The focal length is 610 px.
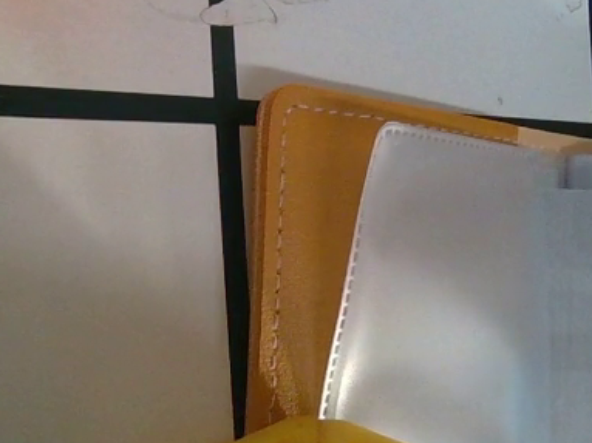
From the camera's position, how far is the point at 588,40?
144 millimetres

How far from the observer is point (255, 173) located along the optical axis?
0.09 meters

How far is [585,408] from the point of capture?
114 millimetres

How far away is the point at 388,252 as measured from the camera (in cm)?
10.0

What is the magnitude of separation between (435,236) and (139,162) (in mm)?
51

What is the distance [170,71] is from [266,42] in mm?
17

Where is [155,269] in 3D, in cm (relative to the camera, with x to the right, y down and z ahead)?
(-2.0, 0.7, 8.6)

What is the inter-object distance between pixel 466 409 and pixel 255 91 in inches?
2.58

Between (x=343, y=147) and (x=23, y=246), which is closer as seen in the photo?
(x=23, y=246)

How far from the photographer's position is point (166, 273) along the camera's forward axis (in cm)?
8.6

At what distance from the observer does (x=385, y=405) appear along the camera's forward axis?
0.323 feet

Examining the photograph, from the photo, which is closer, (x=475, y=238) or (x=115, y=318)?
(x=115, y=318)

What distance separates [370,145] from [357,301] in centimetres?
2.6

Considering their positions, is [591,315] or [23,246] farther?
[591,315]

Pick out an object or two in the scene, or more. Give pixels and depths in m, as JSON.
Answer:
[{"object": "pocket", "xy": [444, 303], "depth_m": 0.105}, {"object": "worktop", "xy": [11, 318], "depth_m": 0.075}]

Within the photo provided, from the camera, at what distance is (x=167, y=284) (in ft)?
0.28

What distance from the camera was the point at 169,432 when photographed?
0.282 feet

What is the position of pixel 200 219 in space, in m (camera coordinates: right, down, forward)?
(-0.014, 0.000, 0.089)
